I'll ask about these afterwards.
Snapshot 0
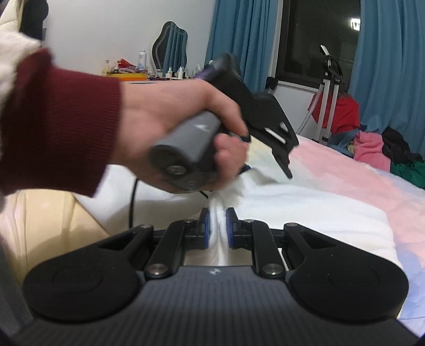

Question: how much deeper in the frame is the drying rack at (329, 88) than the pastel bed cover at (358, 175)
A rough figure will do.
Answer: 53 cm

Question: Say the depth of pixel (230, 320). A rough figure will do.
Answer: 4 cm

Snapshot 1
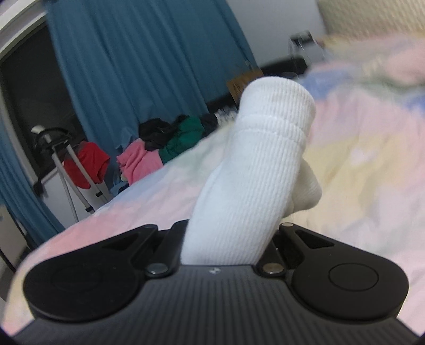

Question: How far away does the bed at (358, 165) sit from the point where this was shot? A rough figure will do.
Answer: 29 cm

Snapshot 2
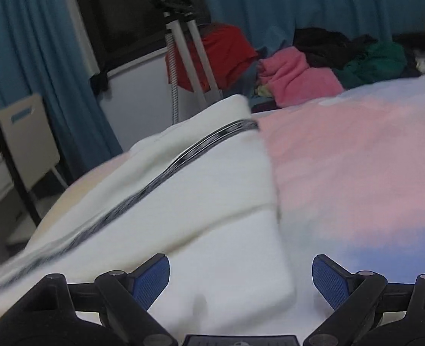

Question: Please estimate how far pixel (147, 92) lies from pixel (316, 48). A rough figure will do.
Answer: 100 cm

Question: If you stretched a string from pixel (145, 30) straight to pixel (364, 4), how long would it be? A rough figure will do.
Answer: 132 cm

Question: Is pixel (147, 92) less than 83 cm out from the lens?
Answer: no

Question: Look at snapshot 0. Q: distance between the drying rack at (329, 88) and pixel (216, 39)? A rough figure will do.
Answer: 148 cm

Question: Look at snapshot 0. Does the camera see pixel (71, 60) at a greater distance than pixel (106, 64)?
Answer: no

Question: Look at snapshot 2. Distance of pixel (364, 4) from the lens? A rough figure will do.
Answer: 127 cm

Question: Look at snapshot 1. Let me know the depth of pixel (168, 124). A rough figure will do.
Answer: 140 cm

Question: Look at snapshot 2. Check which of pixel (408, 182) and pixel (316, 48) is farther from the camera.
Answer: pixel (316, 48)

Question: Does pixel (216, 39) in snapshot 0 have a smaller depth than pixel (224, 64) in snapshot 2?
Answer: no

